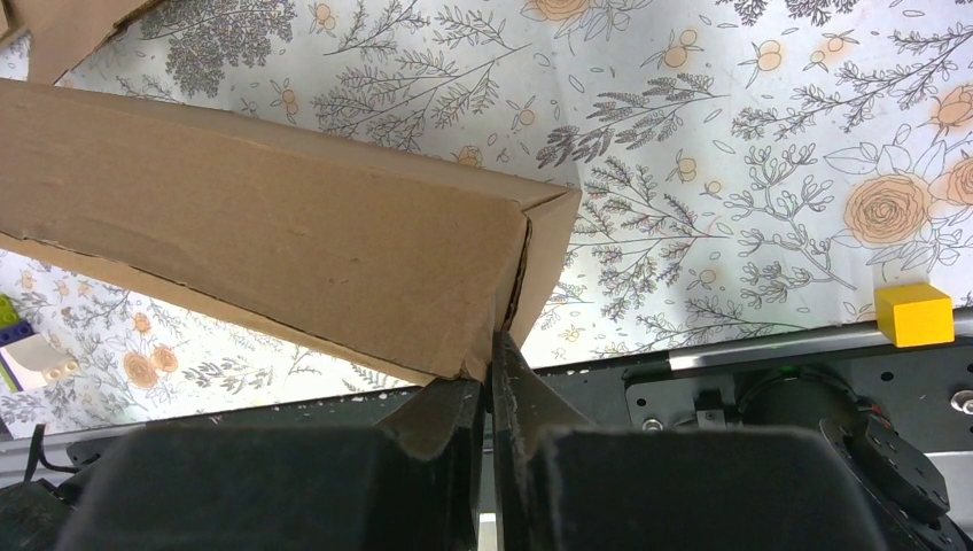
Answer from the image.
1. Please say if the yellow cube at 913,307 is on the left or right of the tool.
right
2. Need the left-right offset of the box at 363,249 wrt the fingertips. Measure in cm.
left by 3.5 centimeters
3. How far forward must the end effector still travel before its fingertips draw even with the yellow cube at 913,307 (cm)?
about 7.4 centimeters
